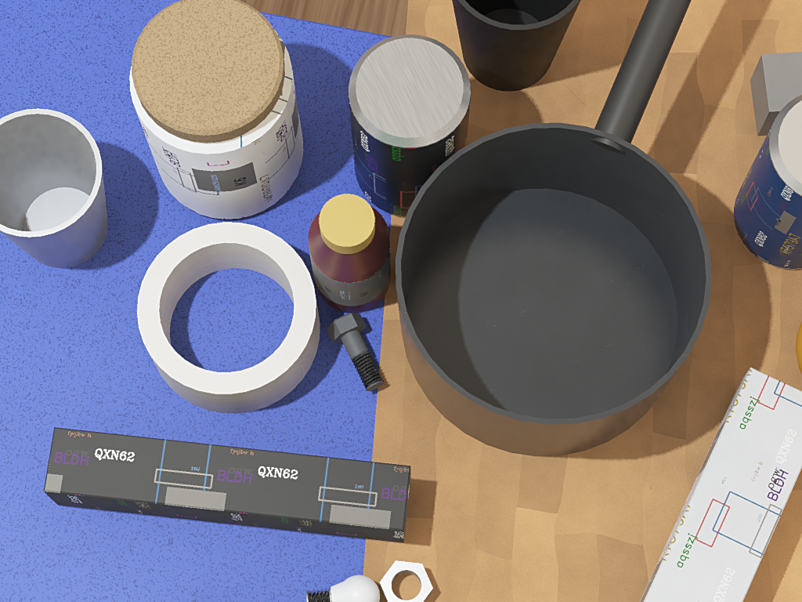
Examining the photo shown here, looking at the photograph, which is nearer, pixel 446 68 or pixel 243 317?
pixel 446 68

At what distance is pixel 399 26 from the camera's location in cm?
186.5

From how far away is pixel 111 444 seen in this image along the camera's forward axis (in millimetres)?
1018

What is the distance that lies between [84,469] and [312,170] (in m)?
0.23

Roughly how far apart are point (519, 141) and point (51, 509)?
0.34 meters

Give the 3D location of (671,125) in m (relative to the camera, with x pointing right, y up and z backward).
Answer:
(0.164, 0.106, -1.117)

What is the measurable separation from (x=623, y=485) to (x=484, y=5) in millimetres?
303

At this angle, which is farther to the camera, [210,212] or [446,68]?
[210,212]

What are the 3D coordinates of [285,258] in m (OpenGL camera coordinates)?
(-0.065, 0.024, -1.045)

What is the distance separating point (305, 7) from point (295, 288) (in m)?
0.88

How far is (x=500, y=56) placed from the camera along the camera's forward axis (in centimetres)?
106.0

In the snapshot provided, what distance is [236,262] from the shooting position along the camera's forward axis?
3.551 ft

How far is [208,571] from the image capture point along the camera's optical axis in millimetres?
1043

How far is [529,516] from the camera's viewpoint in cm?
105.0

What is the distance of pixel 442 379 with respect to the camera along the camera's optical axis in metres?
0.98

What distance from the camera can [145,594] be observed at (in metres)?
1.04
